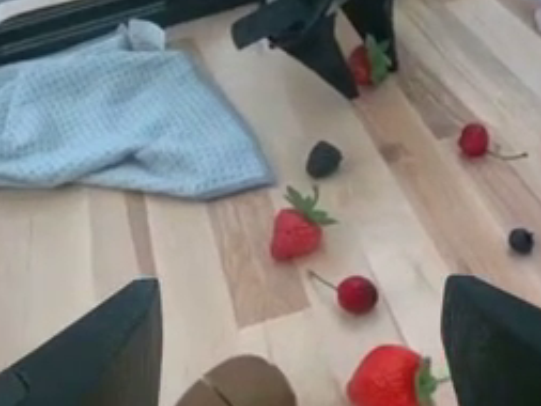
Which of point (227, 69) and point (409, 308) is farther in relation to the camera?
point (227, 69)

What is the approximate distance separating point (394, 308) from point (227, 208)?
146 mm

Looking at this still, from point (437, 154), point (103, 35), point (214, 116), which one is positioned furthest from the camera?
point (103, 35)

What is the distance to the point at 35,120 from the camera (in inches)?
22.89

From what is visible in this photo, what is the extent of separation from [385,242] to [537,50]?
0.804 ft

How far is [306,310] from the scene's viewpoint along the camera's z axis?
1.390 ft

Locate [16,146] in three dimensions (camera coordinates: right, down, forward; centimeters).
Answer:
(-20.8, -4.7, 55.8)

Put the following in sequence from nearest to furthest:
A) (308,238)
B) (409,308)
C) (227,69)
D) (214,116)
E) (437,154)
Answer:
(409,308), (308,238), (437,154), (214,116), (227,69)

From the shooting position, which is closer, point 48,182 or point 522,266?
point 522,266

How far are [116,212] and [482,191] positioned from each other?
0.261 m

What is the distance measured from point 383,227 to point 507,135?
0.125 metres

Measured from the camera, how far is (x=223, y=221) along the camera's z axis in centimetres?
49.1

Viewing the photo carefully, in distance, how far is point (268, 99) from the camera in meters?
0.591

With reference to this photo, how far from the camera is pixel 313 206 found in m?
0.449

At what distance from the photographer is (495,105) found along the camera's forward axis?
537 millimetres

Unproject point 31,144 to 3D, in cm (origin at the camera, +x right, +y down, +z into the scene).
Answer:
(-19.7, -4.9, 56.2)

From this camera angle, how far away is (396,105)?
557mm

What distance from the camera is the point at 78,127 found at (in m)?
0.592

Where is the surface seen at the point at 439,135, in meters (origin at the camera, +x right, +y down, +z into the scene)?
(0.125, -0.050, 0.522)

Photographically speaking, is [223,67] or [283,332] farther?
[223,67]

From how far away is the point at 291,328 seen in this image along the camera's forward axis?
0.416 meters

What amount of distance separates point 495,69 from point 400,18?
12.0 centimetres

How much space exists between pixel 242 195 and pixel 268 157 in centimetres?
4.5
